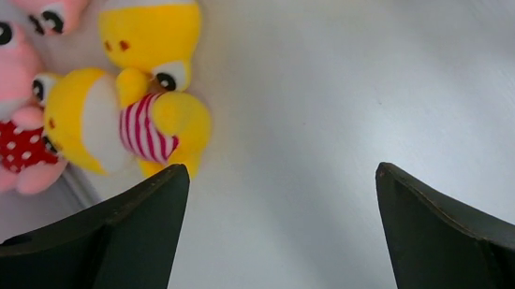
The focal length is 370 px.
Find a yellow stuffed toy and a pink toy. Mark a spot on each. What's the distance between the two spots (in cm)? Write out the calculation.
Yellow stuffed toy: pixel (103, 120), depth ≈ 36.8 cm
Pink toy: pixel (7, 64), depth ≈ 38.9 cm
Gap across the image ≈ 12.9 cm
Depth gap = 38.9 − 36.8 = 2.1 cm
Distance = √(gap across the image² + depth gap²) = √(12.9² + 2.1²) = 13.1 cm
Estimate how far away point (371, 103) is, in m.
0.396
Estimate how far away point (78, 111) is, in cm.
35.7
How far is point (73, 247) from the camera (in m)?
0.071
